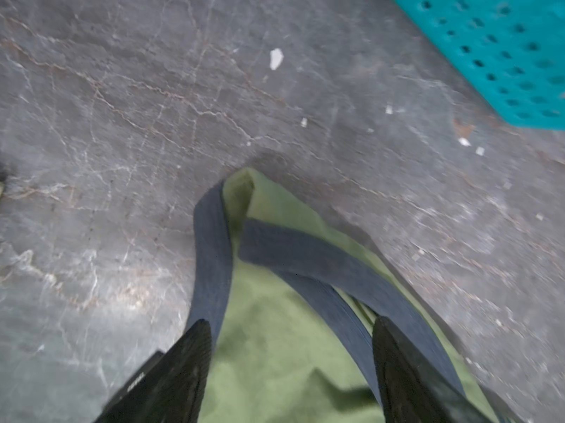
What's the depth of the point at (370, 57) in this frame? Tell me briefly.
From the lens, the point at (370, 57) is about 0.135m away.
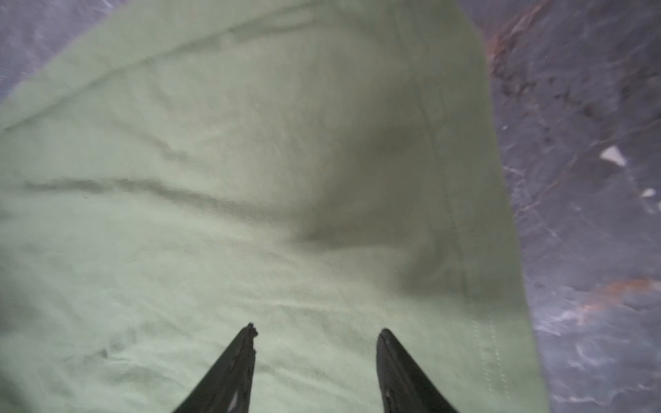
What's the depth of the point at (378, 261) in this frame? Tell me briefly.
From the lens, the point at (378, 261) is about 0.118m away.
